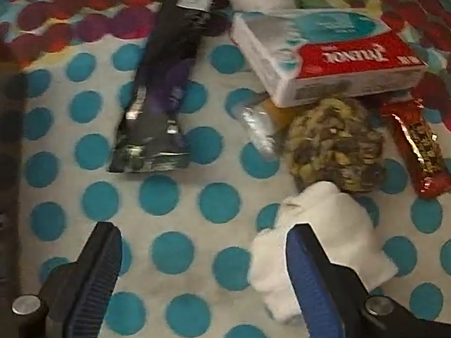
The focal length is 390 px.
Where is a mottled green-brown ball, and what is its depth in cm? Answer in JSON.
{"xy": [334, 149], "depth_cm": 17.8}
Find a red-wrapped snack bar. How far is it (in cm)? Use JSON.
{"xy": [422, 153], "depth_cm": 20.2}
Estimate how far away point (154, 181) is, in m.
0.22
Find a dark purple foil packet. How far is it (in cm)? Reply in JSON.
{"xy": [159, 96], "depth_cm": 21.6}
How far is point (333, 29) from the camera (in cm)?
22.1
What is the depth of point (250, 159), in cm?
22.3
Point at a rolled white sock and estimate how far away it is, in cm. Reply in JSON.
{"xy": [346, 238], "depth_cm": 15.7}
